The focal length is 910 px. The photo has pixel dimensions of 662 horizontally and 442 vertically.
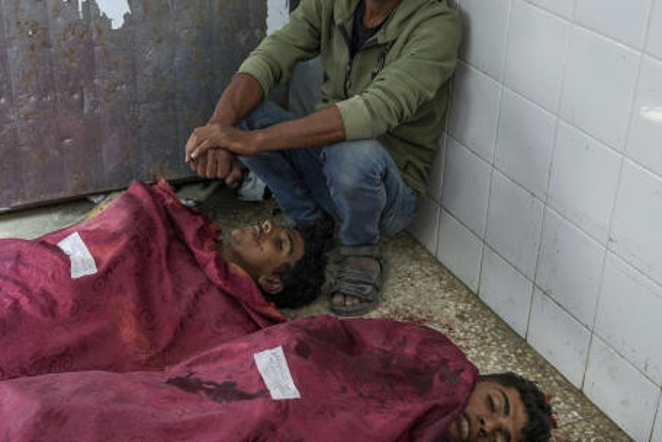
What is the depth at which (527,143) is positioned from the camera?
218 cm

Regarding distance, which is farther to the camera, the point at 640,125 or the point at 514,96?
the point at 514,96

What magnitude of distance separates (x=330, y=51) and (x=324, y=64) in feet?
0.16

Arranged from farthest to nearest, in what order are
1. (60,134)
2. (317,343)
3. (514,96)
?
(60,134) > (514,96) > (317,343)

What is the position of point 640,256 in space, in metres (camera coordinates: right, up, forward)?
(0.64, -0.07, 1.92)

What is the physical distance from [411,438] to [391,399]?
83 mm

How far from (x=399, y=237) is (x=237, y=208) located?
20.8 inches

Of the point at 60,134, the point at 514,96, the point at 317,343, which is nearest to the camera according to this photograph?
the point at 317,343

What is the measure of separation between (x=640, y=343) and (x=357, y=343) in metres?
0.61

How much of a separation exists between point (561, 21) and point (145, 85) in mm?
1224

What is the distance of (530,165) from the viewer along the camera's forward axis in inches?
86.3

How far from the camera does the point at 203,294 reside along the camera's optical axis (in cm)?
214

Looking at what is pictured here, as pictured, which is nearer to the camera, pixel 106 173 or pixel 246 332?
pixel 246 332

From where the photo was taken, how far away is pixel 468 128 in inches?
94.6

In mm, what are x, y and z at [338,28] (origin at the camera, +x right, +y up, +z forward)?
(21, 525, 2457)

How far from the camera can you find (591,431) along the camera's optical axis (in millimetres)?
2093

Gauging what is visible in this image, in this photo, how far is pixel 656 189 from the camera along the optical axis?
184 cm

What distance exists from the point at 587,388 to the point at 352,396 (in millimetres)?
722

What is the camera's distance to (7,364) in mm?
1887

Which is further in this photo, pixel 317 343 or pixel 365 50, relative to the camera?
pixel 365 50

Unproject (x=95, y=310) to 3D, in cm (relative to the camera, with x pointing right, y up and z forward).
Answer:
(-53, -20, 203)

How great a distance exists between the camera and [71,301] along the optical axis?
2.00 meters

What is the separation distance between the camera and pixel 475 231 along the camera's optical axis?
8.13ft
